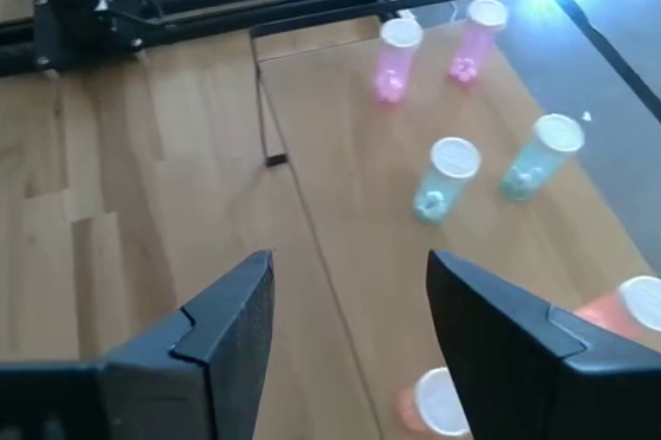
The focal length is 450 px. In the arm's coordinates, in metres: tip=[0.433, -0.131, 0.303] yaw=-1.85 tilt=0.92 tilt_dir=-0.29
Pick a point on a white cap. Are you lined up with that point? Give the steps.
White cap: pixel (654, 303)
Where the gripper would land if lowered vertically: (321, 412)
Error right in the image ≈ 0.149 m
Error up in the image ≈ 0.025 m
Image right, in the arm's axes = (cos(yaw), sin(yaw)) = (cos(-1.85), sin(-1.85)) = (-0.276, -0.961)
Image up, in the arm's axes = (-sin(yaw), cos(yaw)) = (0.961, -0.276)
Move = error right × image right + error up × image up = 0.149 × (-0.276, -0.961) + 0.025 × (0.961, -0.276) = (-0.017, -0.150) m
Target = tip + move = (0.433, -0.131) + (-0.017, -0.150) = (0.416, -0.281) m
Distance to move = √((-0.017)² + (-0.150)²) = 0.151 m
Lined up (within 0.02 m)? 0.151 ≥ 0.02, so no
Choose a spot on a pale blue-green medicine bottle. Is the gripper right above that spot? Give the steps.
Pale blue-green medicine bottle: pixel (453, 168)
Where the gripper would land if lowered vertically: (321, 412)
Error right in the image ≈ 0.064 m
Error up in the image ≈ 0.096 m
Image right, in the arm's axes = (cos(yaw), sin(yaw)) = (cos(-1.85), sin(-1.85)) = (-0.276, -0.961)
Image up, in the arm's axes = (-sin(yaw), cos(yaw)) = (0.961, -0.276)
Move = error right × image right + error up × image up = 0.064 × (-0.276, -0.961) + 0.096 × (0.961, -0.276) = (0.075, -0.088) m
Target = tip + move = (0.433, -0.131) + (0.075, -0.088) = (0.508, -0.219) m
Distance to move = √(0.075² + (-0.088)²) = 0.116 m
Lined up (within 0.02 m)? 0.116 ≥ 0.02, so no
